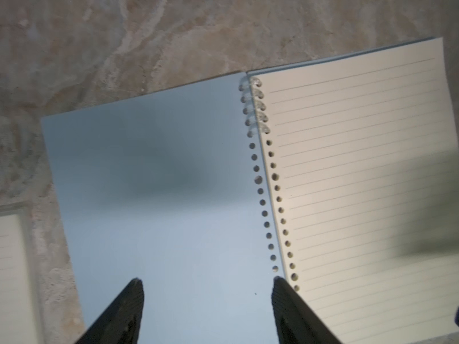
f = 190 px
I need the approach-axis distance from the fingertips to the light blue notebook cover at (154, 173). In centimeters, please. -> About 9.1 cm.
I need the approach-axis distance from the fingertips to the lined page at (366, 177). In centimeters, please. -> About 9.3 cm.
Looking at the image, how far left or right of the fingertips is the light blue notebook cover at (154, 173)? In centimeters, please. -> Roughly 4.7 cm to the left.
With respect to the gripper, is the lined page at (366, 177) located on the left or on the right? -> Right!
